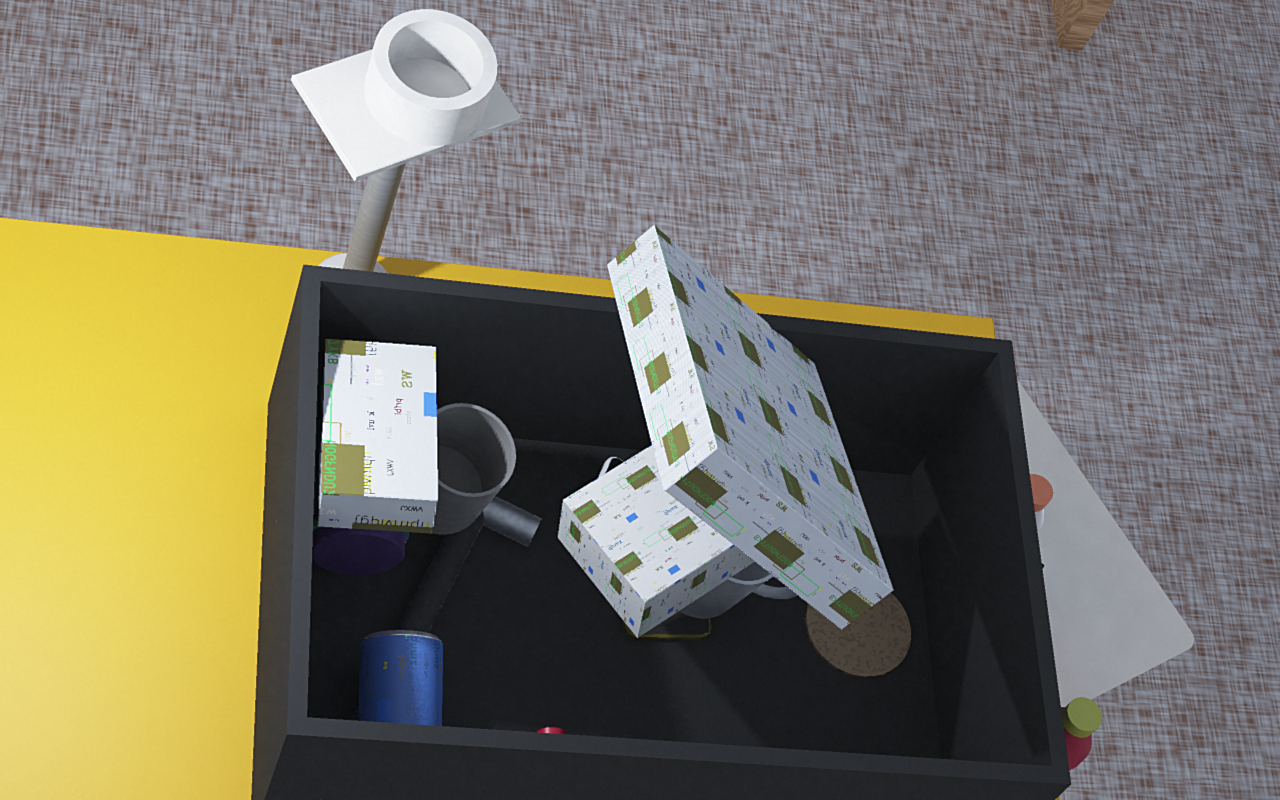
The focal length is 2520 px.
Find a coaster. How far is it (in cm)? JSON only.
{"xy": [862, 639], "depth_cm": 219.5}
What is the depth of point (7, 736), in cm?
196.5
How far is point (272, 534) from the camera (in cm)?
202.4
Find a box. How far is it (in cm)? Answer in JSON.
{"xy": [745, 430], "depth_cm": 184.5}
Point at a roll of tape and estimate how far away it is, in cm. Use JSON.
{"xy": [436, 45], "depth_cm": 202.2}
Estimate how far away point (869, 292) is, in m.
3.368
